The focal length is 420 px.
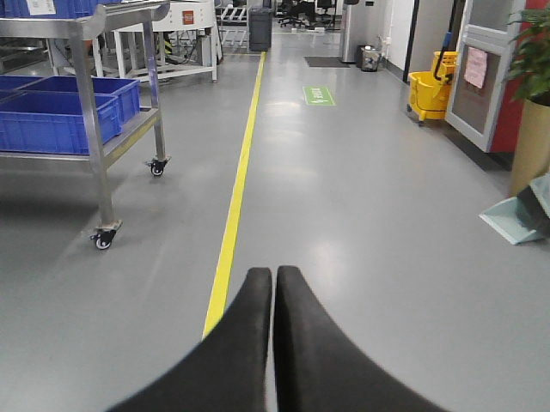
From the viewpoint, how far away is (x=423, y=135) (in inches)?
124.17

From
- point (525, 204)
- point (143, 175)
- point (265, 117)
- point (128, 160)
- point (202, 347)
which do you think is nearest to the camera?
point (202, 347)

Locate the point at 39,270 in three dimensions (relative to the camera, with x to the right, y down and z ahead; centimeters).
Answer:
(-90.1, 30.2, 162.8)

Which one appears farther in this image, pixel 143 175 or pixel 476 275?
pixel 143 175

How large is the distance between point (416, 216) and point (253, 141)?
4.258 feet

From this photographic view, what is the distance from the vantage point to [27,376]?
47.33 inches

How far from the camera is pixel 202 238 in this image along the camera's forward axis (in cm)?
186.1

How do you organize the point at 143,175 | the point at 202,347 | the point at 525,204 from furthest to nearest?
the point at 143,175 > the point at 525,204 > the point at 202,347

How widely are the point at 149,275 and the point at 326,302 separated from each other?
26.44 inches

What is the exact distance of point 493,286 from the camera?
163.1cm

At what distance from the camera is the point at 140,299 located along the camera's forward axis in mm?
1496

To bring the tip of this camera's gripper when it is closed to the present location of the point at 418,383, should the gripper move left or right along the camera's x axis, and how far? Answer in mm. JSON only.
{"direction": "right", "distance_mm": 408}

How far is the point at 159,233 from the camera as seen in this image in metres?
1.875

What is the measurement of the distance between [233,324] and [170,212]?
202.2 cm

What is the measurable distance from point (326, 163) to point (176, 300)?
1438mm

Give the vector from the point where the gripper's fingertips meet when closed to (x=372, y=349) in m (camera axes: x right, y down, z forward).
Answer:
(0.300, 0.464, 1.211)

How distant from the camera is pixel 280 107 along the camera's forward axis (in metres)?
3.687

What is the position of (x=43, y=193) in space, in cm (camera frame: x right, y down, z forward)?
(-118.5, 0.9, 218.0)

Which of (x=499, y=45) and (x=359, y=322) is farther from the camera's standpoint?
(x=499, y=45)

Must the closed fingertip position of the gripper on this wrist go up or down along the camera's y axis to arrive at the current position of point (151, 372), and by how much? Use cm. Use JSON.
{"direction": "down", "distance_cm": 49.0}

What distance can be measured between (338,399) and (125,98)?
2.131 meters

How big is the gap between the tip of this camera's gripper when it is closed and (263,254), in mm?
1663

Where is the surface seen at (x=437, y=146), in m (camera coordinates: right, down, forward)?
(1.122, -0.316, 2.964)

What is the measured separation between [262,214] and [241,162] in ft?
2.126

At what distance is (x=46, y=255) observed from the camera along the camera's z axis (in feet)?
5.619

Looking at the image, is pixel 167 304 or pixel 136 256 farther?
pixel 136 256

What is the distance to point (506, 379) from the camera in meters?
1.245
